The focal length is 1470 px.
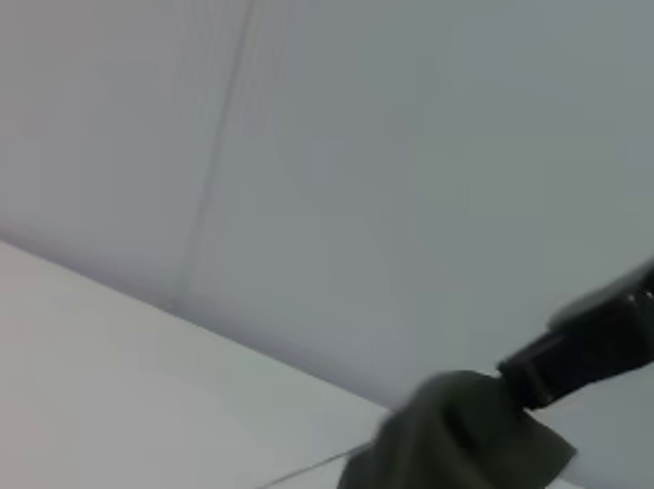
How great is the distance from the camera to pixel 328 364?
0.941 meters

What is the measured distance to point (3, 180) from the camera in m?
1.036

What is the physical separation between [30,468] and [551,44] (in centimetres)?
38.1

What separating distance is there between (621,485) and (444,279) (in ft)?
0.535

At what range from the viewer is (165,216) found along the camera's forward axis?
38.72 inches

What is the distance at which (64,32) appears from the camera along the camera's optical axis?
1.001 m

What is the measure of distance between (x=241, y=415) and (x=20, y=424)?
0.134 metres

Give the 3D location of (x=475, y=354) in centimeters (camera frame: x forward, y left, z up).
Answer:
(89.5, -9.1, -6.7)

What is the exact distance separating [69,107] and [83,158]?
0.035m

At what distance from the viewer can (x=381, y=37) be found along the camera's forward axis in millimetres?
903

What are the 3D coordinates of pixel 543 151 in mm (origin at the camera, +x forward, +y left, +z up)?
(863, -128, 55)

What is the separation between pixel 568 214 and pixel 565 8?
12.0 cm

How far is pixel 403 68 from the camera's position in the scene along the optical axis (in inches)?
35.36

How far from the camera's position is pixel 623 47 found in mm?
836

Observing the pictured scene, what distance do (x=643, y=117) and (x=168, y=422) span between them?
31.6 cm

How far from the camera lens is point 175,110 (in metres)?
0.971

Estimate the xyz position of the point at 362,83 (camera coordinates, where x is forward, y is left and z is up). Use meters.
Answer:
(0.911, -0.022, 0.099)

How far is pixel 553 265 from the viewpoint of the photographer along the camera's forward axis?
867 millimetres
